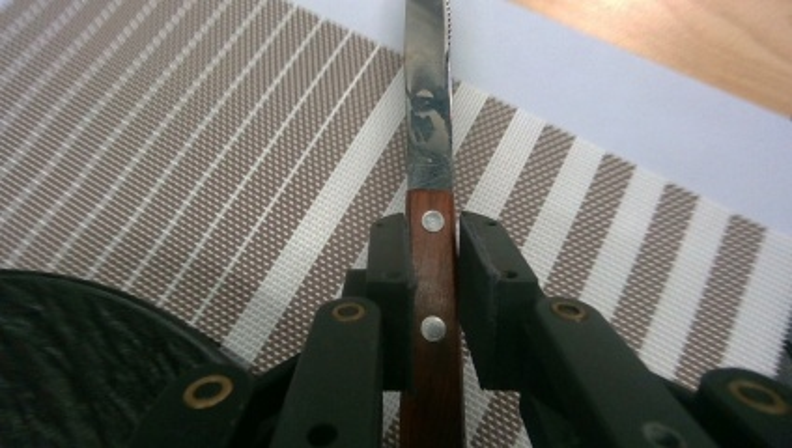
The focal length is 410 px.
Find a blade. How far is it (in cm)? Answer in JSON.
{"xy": [430, 170], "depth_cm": 10.1}
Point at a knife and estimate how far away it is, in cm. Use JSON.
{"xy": [432, 402], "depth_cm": 7.9}
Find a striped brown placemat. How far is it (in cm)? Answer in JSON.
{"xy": [202, 129], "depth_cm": 14.4}
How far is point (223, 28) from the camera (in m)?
0.16
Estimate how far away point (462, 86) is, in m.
0.15
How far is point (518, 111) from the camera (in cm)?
14.6
